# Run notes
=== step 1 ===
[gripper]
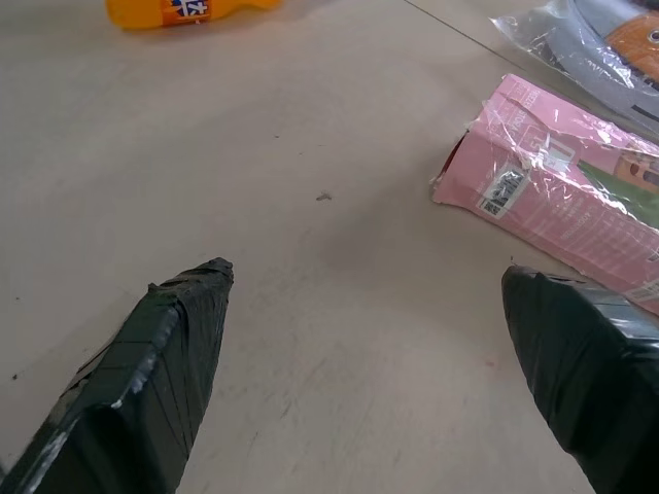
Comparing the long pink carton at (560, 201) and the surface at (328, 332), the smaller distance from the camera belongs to the surface at (328, 332).
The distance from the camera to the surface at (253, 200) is 7.2 in.
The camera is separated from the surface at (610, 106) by 10.8 in.
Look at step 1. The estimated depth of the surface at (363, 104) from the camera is 9.3 in.
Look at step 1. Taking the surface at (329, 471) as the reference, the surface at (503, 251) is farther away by 2.6 in.
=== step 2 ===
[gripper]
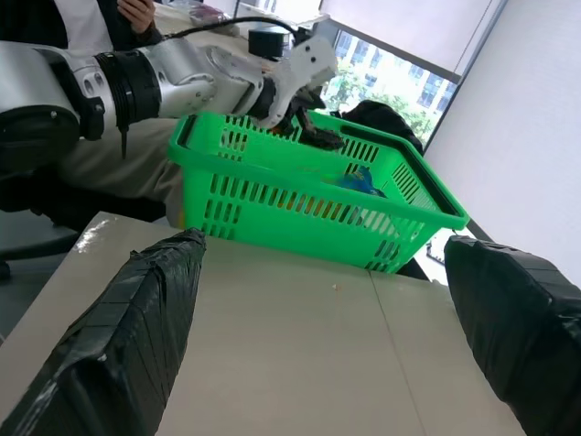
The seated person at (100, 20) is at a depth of 32.8 in.
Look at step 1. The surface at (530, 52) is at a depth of 11.8 in.
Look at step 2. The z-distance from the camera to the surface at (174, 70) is 11.4 in.
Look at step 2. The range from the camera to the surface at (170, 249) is 3.3 in.
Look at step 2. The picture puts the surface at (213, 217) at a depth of 17.7 in.
